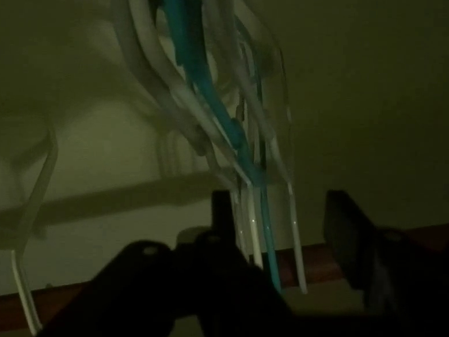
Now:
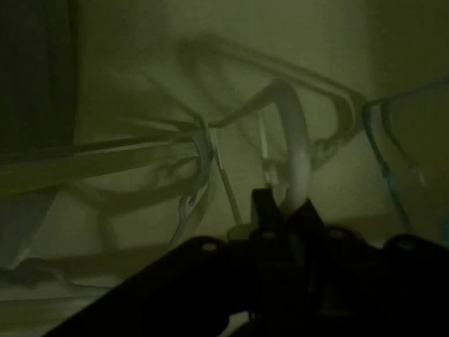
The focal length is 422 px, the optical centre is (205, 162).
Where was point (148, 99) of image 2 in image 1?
[42, 54]
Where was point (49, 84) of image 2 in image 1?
out of view
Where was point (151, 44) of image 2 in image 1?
out of view
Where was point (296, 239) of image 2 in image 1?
on the gripper
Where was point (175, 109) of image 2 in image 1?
[70, 64]
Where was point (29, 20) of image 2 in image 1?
out of view
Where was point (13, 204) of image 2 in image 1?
out of view
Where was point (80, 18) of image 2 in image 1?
out of view
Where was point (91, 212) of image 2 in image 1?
out of view
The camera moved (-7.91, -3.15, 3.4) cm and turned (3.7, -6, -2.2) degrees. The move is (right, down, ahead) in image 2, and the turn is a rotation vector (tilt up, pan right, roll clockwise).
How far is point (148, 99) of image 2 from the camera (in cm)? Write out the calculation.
In image 1: (42, 54)
Lens distortion: small
Corrected for the turn = (42, 54) rotated by (-3.7, 6, 2.2) degrees = (96, 81)
Disparity in x = 96 - 148 = -52 px
Pixels from centre = 96 - 205 = -109 px
Depth = (focal length * move right - pixels from centre * move ahead) / disparity = (422 * (-7.91) - (-109) * 3.4) / (-52) = (-3338.02 - (-370.6)) / (-52) = -2967.42 / (-52) = 57.1 cm
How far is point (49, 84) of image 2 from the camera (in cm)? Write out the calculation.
In image 1: out of view, so can't triangulate
Estimated depth ≈ 52.1 cm
